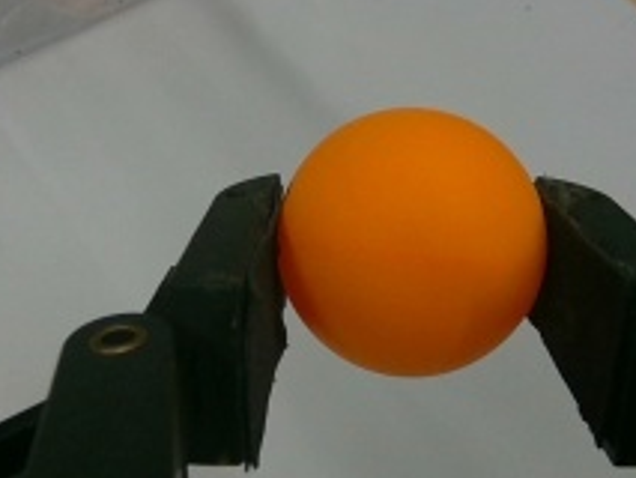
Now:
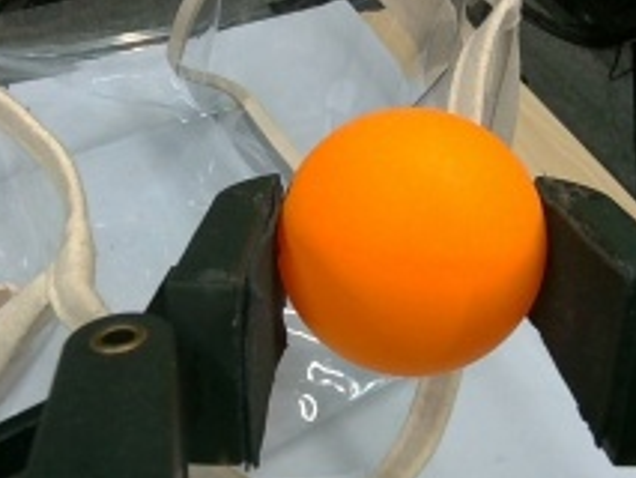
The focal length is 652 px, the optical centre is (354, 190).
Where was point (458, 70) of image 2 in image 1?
out of view
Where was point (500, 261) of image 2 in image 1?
moved
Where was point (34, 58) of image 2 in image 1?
out of view
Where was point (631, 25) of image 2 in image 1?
out of view
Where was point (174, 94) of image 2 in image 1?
out of view
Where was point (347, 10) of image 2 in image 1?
out of view
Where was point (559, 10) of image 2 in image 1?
out of view
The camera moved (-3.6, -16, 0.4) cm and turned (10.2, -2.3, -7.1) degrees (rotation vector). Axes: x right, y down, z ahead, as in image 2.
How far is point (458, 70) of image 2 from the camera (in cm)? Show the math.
Match in image 1: out of view, so can't triangulate
Estimated depth: about 17.4 cm
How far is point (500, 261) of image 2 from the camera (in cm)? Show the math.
Match in image 1: it moved, so can't triangulate
Estimated depth: about 8.3 cm
